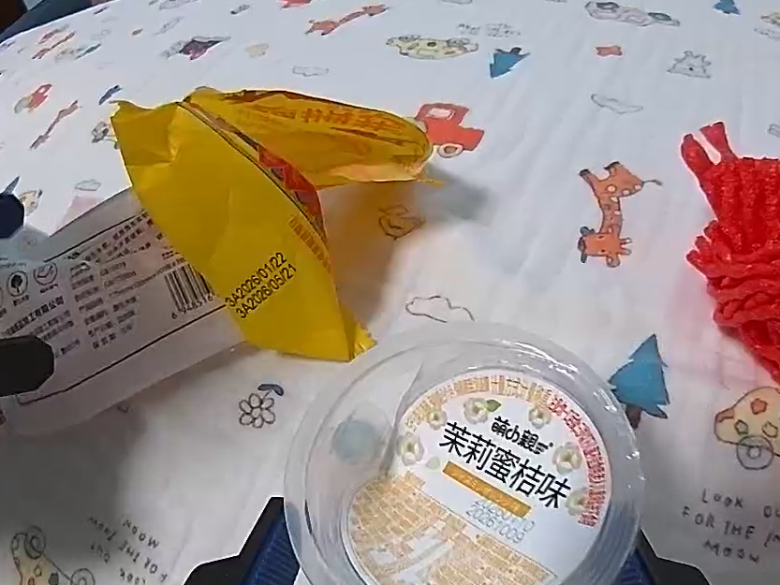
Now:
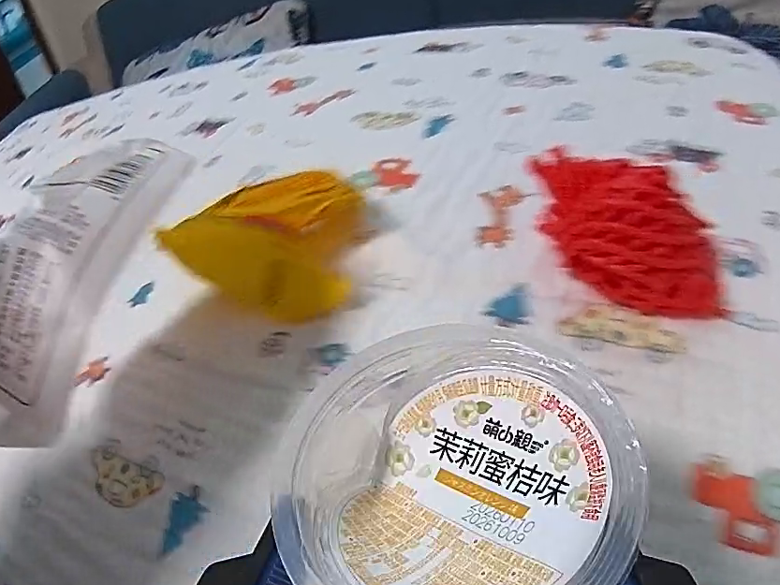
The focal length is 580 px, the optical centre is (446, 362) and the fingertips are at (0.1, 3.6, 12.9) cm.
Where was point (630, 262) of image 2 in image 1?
out of view
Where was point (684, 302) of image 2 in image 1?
out of view
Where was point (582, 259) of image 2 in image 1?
[770, 330]
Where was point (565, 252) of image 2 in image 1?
[739, 308]
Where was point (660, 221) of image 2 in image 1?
out of view
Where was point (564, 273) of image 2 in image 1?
[721, 328]
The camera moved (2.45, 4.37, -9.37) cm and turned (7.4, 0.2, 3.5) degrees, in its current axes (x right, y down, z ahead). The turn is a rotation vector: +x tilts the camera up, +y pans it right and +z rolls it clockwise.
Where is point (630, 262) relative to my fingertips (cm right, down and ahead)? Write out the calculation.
Same point in image 1: out of view, so can't triangulate
Depth ~ 20.9 cm
Right of the camera ~ 7.0 cm
Down from the camera ~ -3.8 cm
Offset = (right, down, depth) - fingertips = (7.0, -3.8, 20.9) - (0.1, 3.6, 12.9) = (6.9, -7.4, 8.0) cm
Between the fingers? no
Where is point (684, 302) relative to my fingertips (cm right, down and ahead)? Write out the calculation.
Same point in image 1: out of view, so can't triangulate
Depth ~ 21.5 cm
Right of the camera ~ 9.5 cm
Down from the camera ~ -2.4 cm
Offset = (right, down, depth) - fingertips = (9.5, -2.4, 21.5) - (0.1, 3.6, 12.9) = (9.4, -6.0, 8.6) cm
Between the fingers? no
